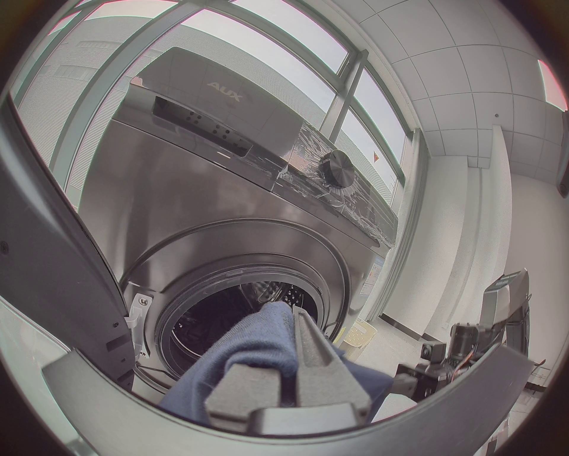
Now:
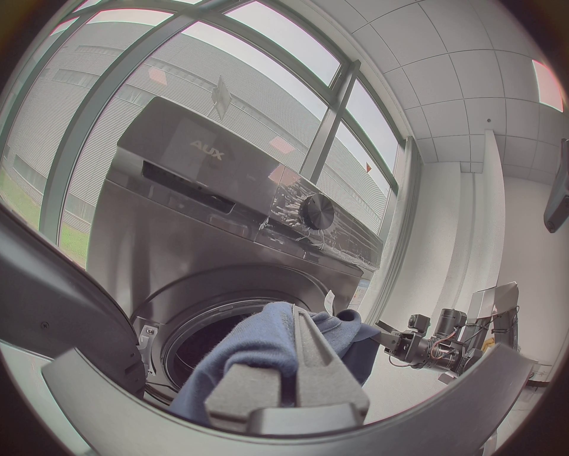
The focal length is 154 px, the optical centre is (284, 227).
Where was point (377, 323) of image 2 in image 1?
[380, 316]
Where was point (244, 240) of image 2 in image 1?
[259, 188]
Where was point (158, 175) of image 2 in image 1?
[170, 115]
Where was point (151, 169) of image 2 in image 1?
[162, 109]
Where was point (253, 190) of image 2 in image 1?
[272, 135]
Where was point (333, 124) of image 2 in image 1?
[340, 111]
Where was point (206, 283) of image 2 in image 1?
[213, 240]
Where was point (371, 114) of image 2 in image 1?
[379, 103]
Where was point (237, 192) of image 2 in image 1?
[256, 134]
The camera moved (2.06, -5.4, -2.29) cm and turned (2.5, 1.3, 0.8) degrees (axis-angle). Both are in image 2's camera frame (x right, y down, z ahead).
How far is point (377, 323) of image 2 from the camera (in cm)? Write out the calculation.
In image 1: (380, 316)
Lens distortion: too large to triangulate
Estimated depth: about 186.9 cm
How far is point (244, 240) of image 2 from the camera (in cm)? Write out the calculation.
In image 1: (259, 188)
Lens distortion: small
With the camera's turn undone = (259, 188) rotated by (-2.5, -1.3, -0.8) degrees = (255, 195)
Shift in y = 195 - 240 = -45 px
Pixels from centre = 195 - 227 = -32 px
Depth = (focal length * move down - pixels from centre * move ahead) / shift = (154 * (-5.4) - (-32) * (-2.29)) / (-45) = (-831.6 - 73.28) / (-45) = -904.88 / (-45) = 20.1 cm
